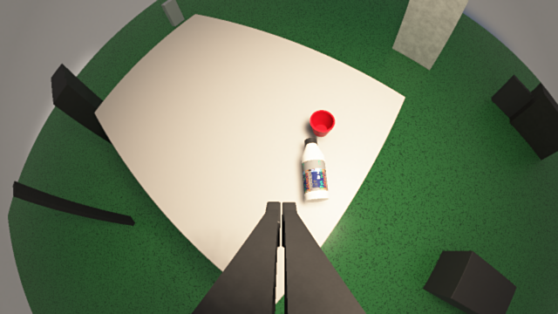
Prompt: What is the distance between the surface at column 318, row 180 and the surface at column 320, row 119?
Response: 16.4 cm.

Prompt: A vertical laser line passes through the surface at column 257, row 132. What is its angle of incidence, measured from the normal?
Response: 0 deg.

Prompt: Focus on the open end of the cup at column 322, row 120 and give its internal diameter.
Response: 5.2 cm.

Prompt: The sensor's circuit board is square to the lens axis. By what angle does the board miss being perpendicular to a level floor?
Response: 68 deg.

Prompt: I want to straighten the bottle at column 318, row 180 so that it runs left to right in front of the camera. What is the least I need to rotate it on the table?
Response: 87 deg.

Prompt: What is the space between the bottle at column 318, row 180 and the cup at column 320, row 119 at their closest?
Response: 1.5 cm.

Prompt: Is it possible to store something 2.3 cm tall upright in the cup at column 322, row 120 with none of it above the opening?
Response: Yes.

